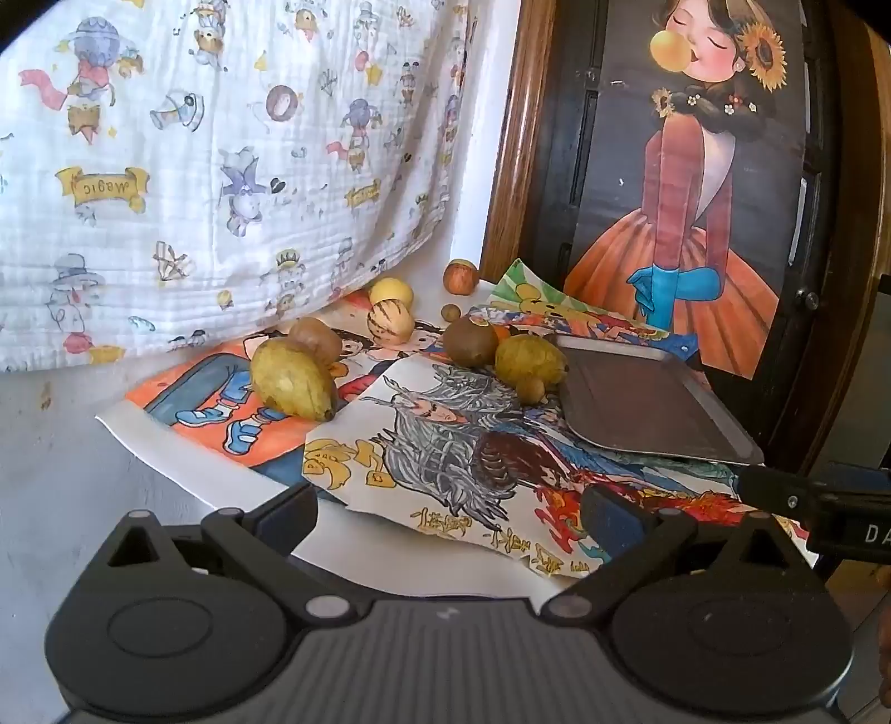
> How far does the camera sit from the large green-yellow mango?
26.3 centimeters from the camera.
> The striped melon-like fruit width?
I'd put it at 4.8 centimeters.
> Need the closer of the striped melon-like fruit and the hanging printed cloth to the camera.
The hanging printed cloth is nearer the lens.
